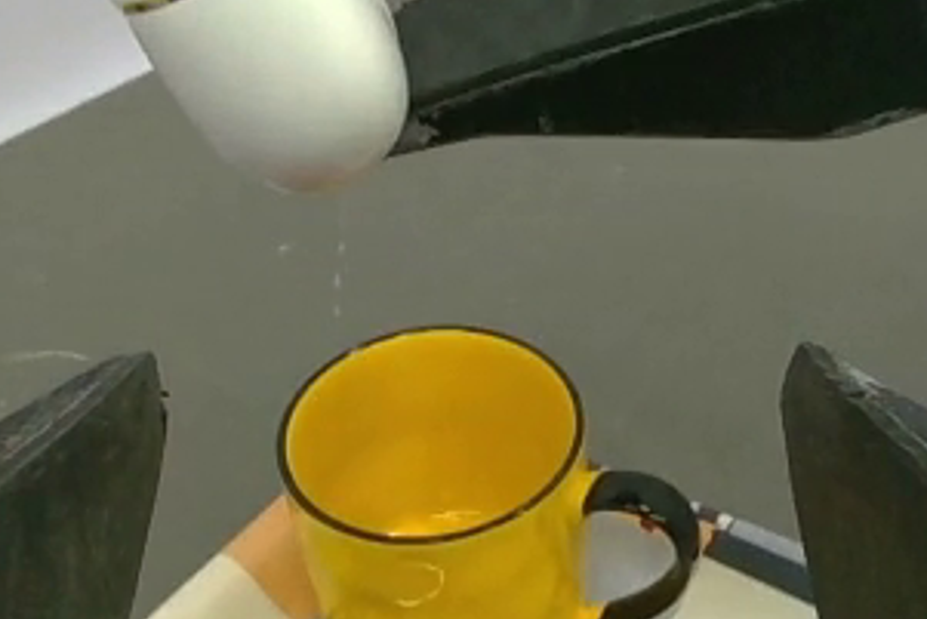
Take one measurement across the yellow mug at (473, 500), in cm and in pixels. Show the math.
Actual size ≈ 8.9 cm
Opposite edges: (318, 596), (581, 435)
Apparent size = √((581 − 318)² + (596 − 435)²) = 308 px
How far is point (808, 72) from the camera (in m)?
0.143
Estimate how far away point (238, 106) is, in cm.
11.5
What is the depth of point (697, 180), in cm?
60.5
